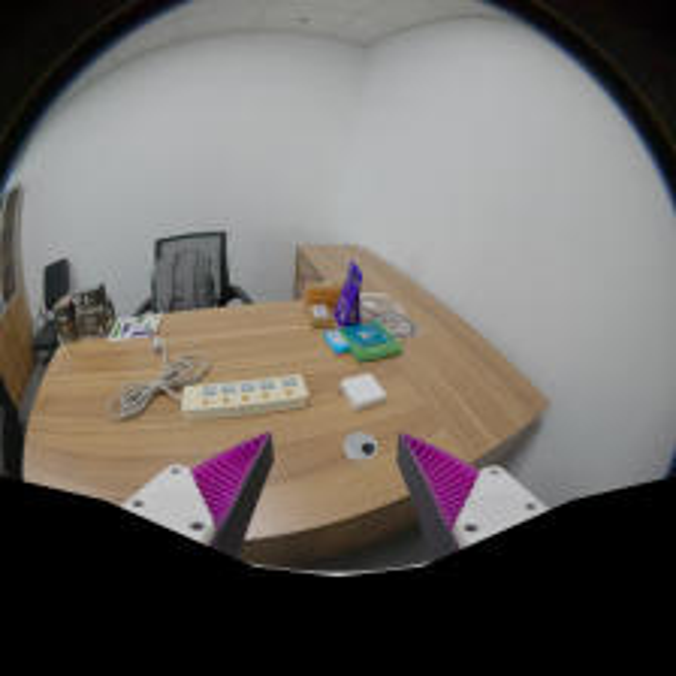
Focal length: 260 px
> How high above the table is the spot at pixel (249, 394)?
33 millimetres.
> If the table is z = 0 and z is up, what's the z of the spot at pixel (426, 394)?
0 millimetres.
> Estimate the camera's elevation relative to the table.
430 millimetres.
